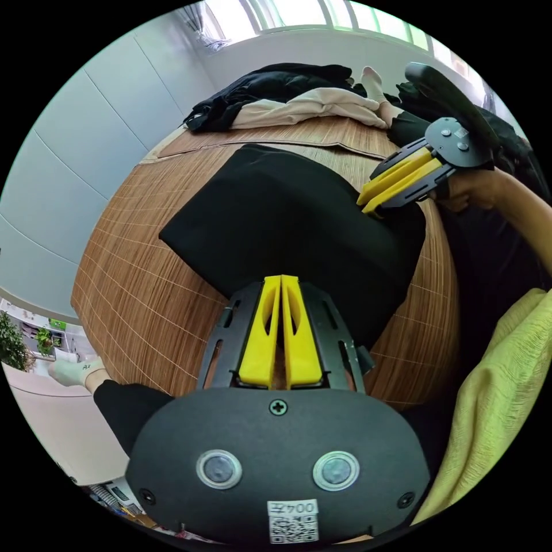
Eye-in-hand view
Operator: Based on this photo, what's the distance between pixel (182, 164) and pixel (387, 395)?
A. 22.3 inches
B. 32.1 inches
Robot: B.
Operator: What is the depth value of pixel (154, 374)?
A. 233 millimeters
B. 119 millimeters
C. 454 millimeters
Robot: A.
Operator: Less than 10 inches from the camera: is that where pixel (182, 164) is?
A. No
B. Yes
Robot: A.
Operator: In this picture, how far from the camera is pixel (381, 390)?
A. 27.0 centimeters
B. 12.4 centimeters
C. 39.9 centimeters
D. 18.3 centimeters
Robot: D.
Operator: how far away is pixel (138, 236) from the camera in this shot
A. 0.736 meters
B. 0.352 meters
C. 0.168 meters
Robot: B.
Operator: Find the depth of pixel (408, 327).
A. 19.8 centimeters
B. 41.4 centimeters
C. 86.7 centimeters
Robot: A.
